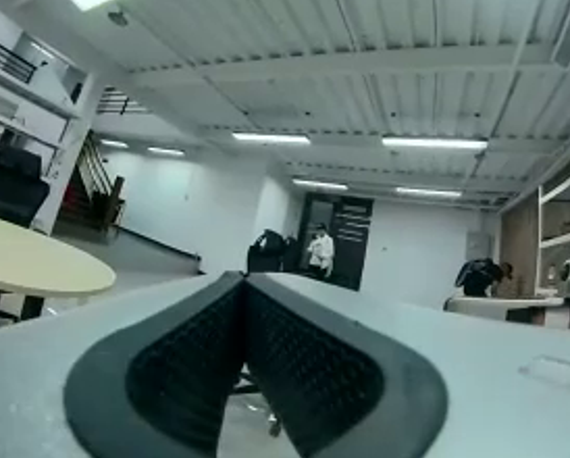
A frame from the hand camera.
Which lies at the greater depth: the spot at pixel (346, 88) or the spot at pixel (177, 90)?
The spot at pixel (177, 90).
Let me know how far beyond the spot at pixel (442, 13) the spot at pixel (144, 17) sits along the viewing direction.
0.55 m.
what is distance of the spot at pixel (146, 19) to the camera
2.43 m.
Give me the direct distance from the spot at pixel (394, 88) to the spot at pixel (485, 140).
1.16 m.
Report the point-to-point distance between the spot at pixel (146, 19) and the spot at pixel (346, 88).
2.27 m.
How far back from the lens is the spot at pixel (394, 88)?
3.00 m.
distance camera the spot at pixel (485, 140)
3.08 m.
